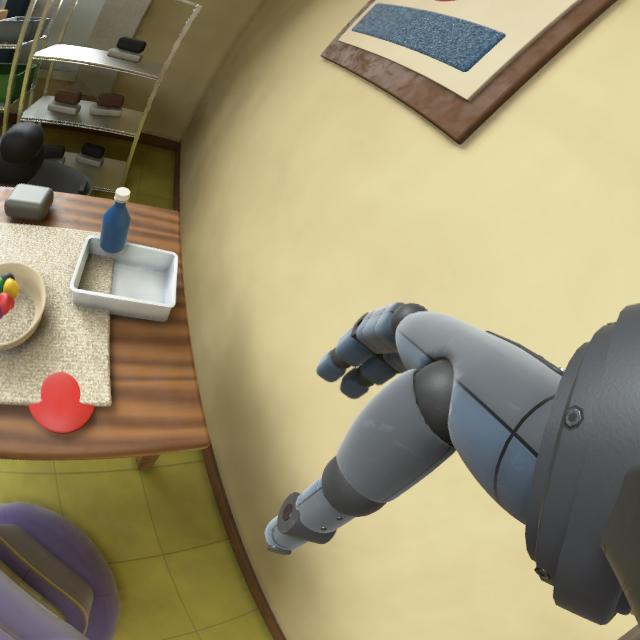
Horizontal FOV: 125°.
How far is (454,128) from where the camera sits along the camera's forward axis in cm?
36.4

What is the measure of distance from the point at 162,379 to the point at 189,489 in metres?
0.782

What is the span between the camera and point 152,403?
1.416 feet

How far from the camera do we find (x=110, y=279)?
0.483 m

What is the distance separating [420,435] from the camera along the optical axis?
64 mm

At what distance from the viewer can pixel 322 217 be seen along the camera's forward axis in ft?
2.006

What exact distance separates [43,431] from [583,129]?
88.8cm

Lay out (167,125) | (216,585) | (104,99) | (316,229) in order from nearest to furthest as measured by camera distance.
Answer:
(316,229) → (216,585) → (104,99) → (167,125)

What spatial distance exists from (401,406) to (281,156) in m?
0.866

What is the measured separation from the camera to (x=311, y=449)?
23.53 inches

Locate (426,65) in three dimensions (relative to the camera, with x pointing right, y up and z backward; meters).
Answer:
(0.201, 0.480, -0.381)

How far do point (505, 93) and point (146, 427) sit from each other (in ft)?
2.563

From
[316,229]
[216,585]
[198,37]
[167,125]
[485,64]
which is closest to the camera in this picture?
[485,64]

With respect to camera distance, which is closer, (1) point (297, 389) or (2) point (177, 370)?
(2) point (177, 370)

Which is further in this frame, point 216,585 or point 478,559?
point 216,585

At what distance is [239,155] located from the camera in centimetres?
100.6

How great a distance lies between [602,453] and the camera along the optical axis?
22 mm

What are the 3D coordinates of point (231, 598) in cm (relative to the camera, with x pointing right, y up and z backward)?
(-34.6, -108.7, -74.2)

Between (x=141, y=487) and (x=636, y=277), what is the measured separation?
1.402 m

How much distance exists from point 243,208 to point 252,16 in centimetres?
205.2

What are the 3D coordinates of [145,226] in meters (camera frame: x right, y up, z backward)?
(-0.441, 0.236, -0.627)

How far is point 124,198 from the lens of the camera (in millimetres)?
397

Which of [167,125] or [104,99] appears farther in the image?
[167,125]
